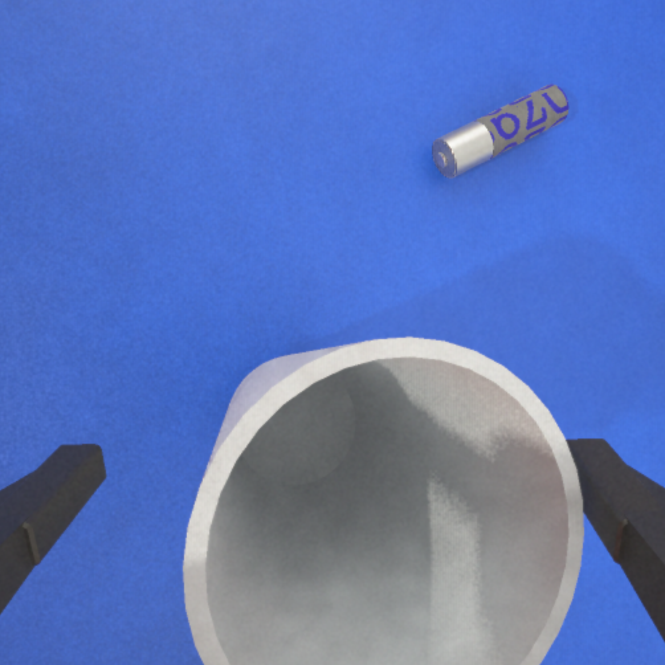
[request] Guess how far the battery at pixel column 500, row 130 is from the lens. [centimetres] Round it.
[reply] 18 centimetres
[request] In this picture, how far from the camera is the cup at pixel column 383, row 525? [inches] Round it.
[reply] 6 inches
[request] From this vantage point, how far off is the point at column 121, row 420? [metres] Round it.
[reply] 0.17 metres
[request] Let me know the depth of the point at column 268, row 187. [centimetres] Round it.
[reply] 18 centimetres
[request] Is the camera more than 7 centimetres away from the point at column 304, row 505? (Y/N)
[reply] Y
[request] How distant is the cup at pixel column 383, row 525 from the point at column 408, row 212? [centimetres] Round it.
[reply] 10 centimetres
